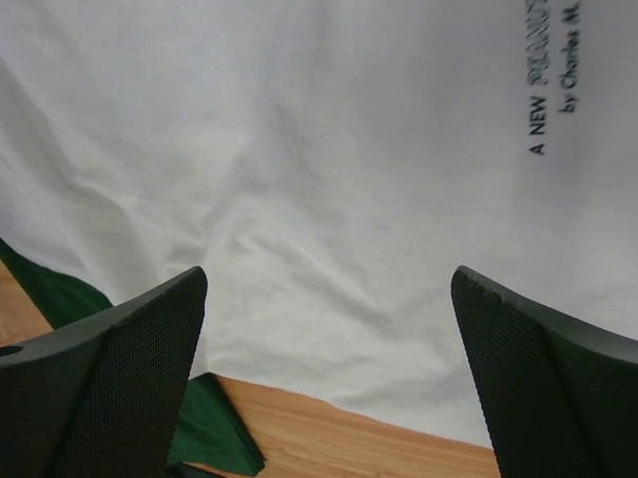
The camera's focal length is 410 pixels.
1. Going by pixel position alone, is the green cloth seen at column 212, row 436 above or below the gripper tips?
below
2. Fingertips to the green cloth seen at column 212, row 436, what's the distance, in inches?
~12.9 in
